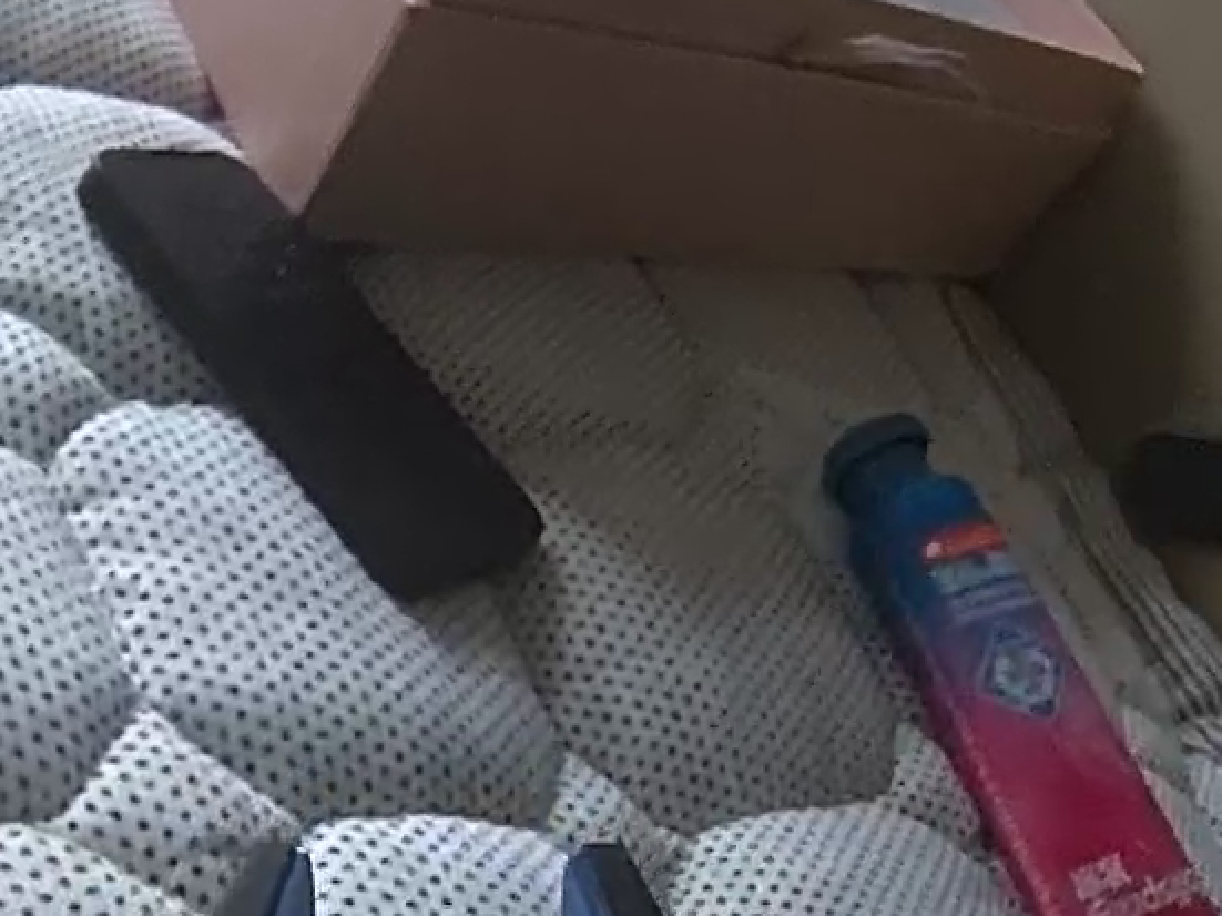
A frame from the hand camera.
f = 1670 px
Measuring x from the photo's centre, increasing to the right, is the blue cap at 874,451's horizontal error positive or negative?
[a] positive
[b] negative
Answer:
a
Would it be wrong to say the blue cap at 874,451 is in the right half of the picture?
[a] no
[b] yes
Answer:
a
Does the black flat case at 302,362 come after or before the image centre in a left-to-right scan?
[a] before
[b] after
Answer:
a
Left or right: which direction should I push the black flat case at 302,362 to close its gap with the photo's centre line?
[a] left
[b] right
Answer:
b
